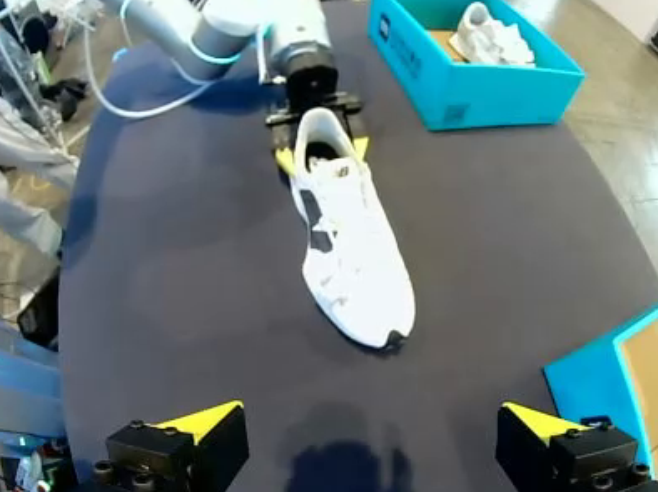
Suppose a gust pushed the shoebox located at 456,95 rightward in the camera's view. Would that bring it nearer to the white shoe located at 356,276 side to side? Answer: No
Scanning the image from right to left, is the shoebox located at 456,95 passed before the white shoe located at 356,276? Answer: Yes
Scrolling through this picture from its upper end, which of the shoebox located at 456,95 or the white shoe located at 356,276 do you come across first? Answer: The shoebox
